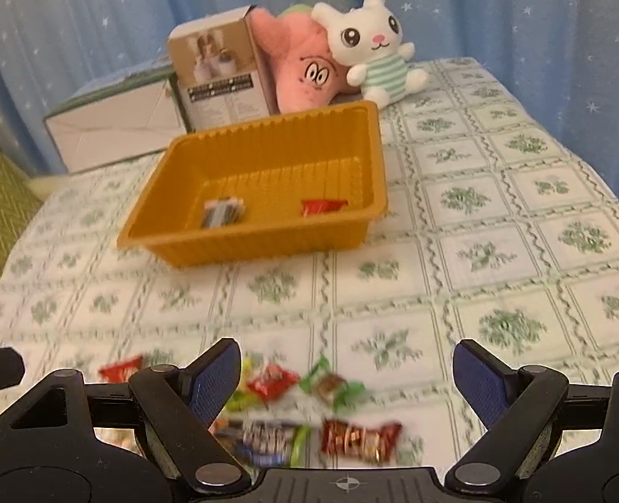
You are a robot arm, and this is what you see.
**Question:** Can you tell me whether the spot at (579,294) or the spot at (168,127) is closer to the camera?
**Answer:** The spot at (579,294)

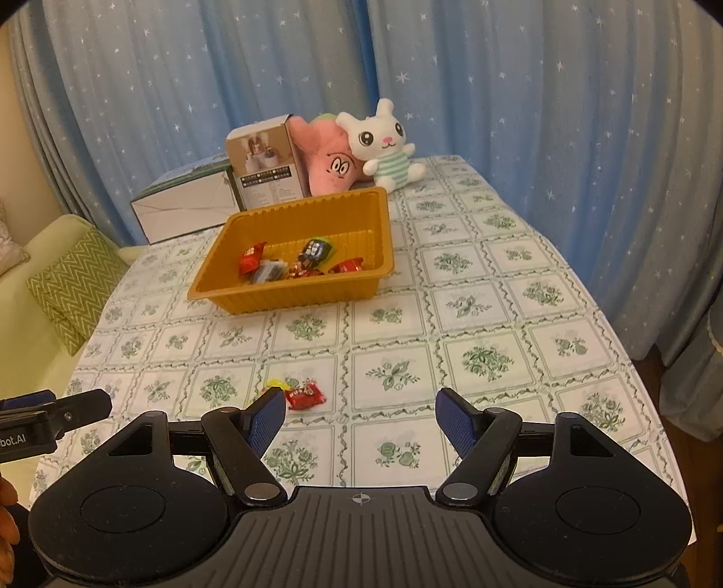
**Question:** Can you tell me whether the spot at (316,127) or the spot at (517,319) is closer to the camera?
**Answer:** The spot at (517,319)

